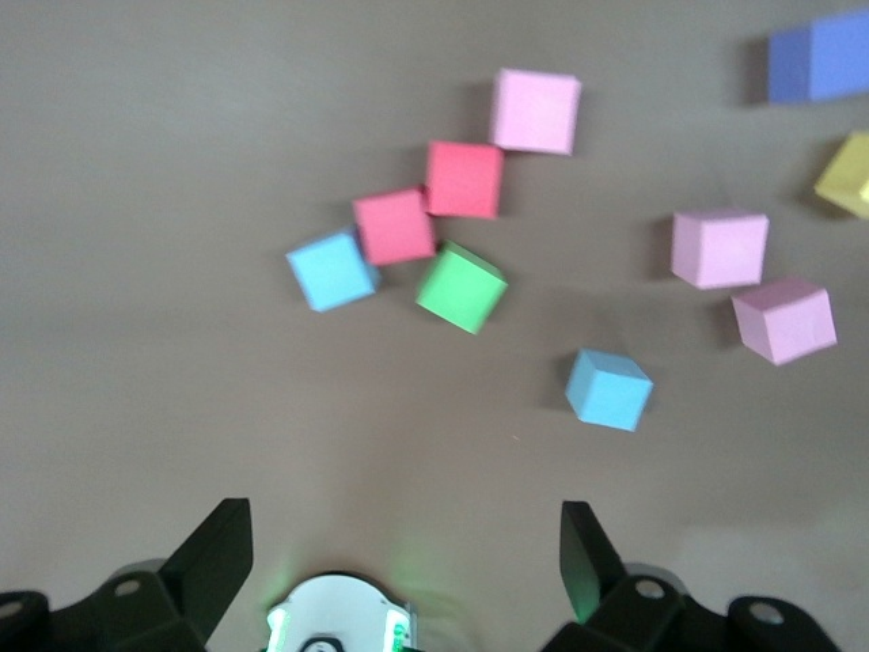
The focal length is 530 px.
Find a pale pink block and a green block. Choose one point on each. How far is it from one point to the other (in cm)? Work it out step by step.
Pale pink block: pixel (785, 315), depth ≈ 51.5 cm
Green block: pixel (463, 285), depth ≈ 50.1 cm
Offset across the image ≈ 32.0 cm
Depth offset = 51.5 − 50.1 = 1.4 cm
Distance = √(offset across the image² + depth offset²) = √(32.0² + 1.4²) = 32.0 cm
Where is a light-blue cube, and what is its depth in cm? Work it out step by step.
Pixel: (607, 387)
Opposite edges: (570, 377), (646, 402)
Apparent size = √((646 − 570)² + (402 − 377)²) = 80 px
True size ≈ 8.4 cm
Distance = focal length × true size ÷ apparent size = 530 × 8.4 ÷ 80 = 55.6 cm
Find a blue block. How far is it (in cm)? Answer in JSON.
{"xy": [819, 60], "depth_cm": 43.5}
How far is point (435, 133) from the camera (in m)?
0.510
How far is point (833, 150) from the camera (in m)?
0.518
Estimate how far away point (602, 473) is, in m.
0.647
